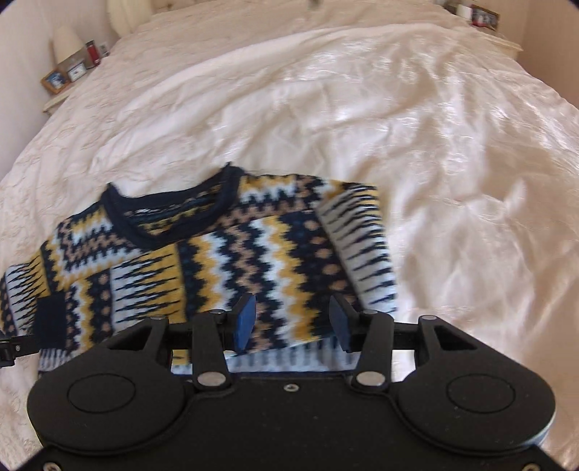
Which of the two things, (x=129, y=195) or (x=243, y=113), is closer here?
(x=129, y=195)

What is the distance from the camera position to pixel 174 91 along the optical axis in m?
0.46

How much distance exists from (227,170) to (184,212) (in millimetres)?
67

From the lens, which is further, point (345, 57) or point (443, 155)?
point (345, 57)

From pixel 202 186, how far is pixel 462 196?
0.985 ft

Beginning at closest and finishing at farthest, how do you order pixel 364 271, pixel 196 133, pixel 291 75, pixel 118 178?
pixel 364 271 → pixel 118 178 → pixel 196 133 → pixel 291 75

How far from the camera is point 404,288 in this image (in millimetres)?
223

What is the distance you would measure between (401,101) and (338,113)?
0.440 ft

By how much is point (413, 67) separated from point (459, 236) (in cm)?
43.0

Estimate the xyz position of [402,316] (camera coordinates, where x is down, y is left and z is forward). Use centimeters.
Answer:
(6.7, -9.3, 21.0)

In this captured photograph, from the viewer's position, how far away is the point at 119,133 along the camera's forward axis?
1.262 feet

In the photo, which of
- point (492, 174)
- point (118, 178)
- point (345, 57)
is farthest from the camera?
point (345, 57)

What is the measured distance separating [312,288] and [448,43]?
2.791ft

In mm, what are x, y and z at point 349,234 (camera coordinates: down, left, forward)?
(-3, -50, 236)

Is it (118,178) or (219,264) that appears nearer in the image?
(219,264)

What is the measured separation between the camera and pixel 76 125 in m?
0.48

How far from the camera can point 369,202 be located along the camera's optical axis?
24.5 cm

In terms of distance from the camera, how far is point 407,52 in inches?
19.68

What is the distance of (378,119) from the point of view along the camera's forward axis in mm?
333

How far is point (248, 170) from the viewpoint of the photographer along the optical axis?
0.32 meters

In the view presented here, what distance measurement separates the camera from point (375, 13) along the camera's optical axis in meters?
0.71

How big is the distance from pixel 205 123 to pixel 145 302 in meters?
0.27

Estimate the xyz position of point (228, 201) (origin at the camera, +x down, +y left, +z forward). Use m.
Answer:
(-0.038, 0.067, 0.276)
